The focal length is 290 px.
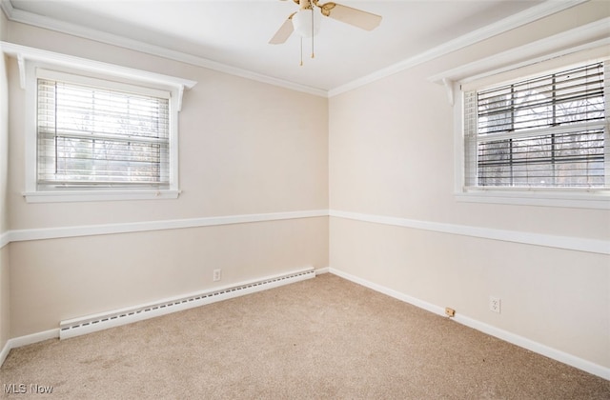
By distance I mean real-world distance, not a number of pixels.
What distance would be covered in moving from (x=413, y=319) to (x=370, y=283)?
2.69 feet

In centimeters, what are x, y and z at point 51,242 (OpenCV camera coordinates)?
(-202, 34, 231)

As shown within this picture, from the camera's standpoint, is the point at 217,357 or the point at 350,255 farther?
the point at 350,255

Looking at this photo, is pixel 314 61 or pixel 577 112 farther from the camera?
pixel 314 61

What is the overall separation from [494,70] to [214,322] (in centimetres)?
317

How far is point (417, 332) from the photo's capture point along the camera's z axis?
242 cm

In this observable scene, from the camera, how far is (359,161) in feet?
11.7

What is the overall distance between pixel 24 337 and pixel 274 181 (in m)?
2.56

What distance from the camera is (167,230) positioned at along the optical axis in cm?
281

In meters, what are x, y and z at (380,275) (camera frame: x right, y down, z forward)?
(0.87, 0.87, 3.32)

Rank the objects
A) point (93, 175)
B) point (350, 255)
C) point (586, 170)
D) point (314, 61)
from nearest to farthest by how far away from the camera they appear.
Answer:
1. point (586, 170)
2. point (93, 175)
3. point (314, 61)
4. point (350, 255)

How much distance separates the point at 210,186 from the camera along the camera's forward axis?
10.0 ft

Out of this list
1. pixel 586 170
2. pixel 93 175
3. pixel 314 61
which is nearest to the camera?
pixel 586 170

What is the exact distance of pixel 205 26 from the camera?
7.67ft

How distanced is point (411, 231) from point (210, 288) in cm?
219

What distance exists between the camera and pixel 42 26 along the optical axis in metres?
2.22

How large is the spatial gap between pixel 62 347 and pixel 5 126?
5.51 ft

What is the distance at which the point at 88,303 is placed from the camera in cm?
246

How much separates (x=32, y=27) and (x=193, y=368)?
279 centimetres

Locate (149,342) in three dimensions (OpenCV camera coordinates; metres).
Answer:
(-1.22, 1.12, 2.28)

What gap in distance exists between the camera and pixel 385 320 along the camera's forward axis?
2637 millimetres

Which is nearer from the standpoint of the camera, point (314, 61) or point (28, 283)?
point (28, 283)

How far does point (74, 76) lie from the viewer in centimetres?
234
